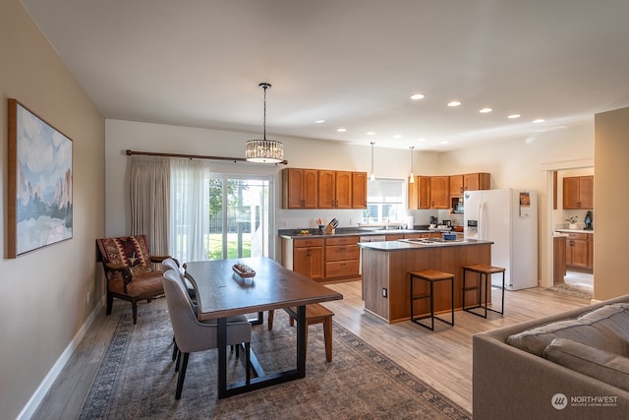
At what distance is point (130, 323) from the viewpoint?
3.82m

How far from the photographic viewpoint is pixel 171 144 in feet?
17.0

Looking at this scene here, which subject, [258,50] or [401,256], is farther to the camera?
[401,256]

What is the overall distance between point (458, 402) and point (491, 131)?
4632 mm

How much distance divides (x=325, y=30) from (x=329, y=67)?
64 cm

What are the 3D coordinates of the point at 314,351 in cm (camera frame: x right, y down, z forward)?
(0, 136, 307)

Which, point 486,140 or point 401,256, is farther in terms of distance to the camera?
point 486,140

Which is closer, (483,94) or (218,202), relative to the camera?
(483,94)

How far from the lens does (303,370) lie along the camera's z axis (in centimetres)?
259

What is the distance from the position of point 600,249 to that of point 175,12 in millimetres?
5651

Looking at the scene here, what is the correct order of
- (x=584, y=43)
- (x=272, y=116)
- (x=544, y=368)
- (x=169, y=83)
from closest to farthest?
(x=544, y=368) < (x=584, y=43) < (x=169, y=83) < (x=272, y=116)

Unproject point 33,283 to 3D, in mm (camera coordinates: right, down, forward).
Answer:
(-1978, 520, 2258)

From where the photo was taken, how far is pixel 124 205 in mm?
4871

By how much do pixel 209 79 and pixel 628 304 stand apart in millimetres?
3797

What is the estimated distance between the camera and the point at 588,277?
6395 mm

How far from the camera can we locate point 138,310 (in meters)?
4.30

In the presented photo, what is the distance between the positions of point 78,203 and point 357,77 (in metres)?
3.15

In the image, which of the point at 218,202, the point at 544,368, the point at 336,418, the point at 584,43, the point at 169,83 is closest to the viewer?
the point at 544,368

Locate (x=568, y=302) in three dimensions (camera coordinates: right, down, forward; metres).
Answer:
(3.76, 1.37, 4.74)

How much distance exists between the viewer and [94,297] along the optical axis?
4074 mm

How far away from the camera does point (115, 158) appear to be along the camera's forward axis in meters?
4.84

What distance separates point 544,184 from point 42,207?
6.88 m

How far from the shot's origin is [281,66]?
2.96 m
